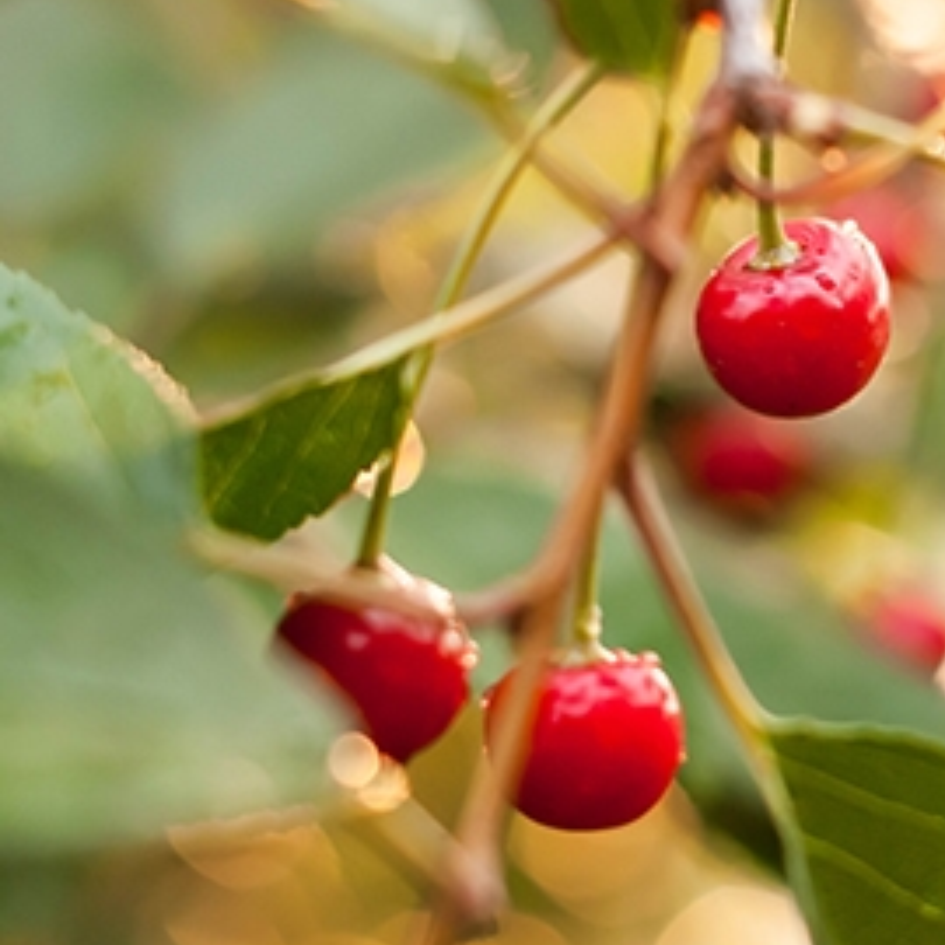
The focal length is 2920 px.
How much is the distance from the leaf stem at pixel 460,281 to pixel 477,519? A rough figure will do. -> 0.10 meters
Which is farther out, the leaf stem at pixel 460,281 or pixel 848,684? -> Pixel 848,684
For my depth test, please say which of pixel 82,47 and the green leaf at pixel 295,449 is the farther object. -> Pixel 82,47
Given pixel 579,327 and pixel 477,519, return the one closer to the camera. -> Pixel 477,519
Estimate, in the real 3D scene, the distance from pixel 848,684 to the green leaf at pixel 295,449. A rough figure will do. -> 0.13 meters
